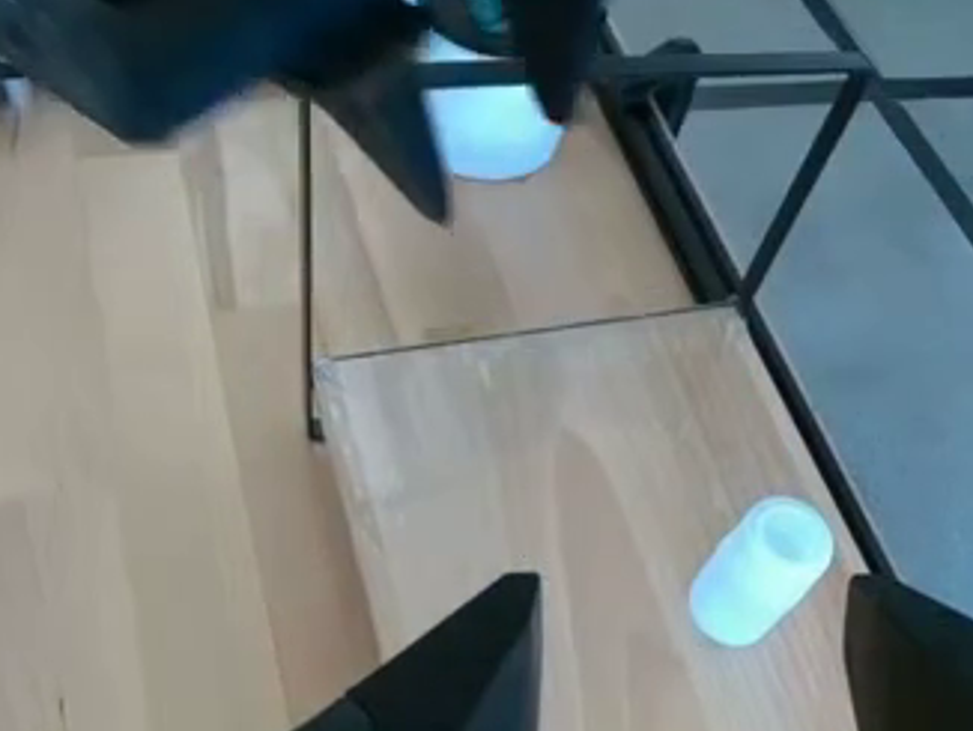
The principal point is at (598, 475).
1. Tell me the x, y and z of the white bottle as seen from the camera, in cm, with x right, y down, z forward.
(5.8, 3.4, 32.6)
